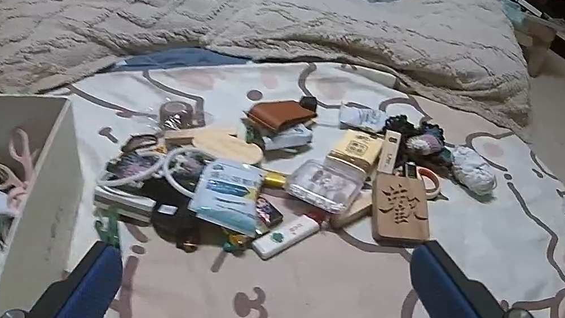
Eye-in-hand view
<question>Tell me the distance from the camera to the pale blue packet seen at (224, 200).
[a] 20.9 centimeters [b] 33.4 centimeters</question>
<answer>[b]</answer>
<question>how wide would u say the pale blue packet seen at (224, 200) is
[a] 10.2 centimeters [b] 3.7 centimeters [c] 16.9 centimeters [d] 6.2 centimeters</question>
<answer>[d]</answer>
